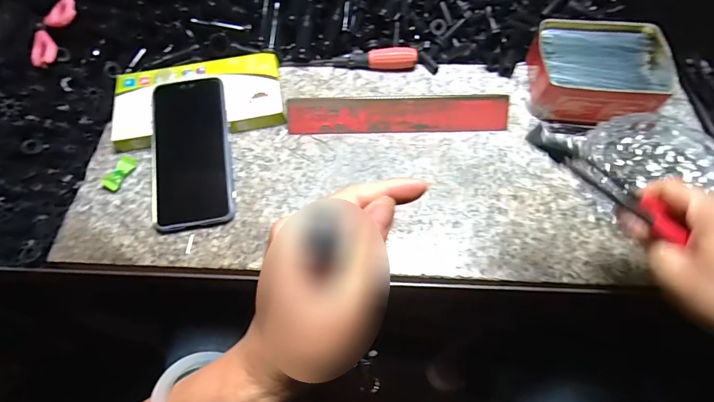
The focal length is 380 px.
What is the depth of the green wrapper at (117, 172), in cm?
38.2
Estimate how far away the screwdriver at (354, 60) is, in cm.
43.8
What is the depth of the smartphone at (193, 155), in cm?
36.8
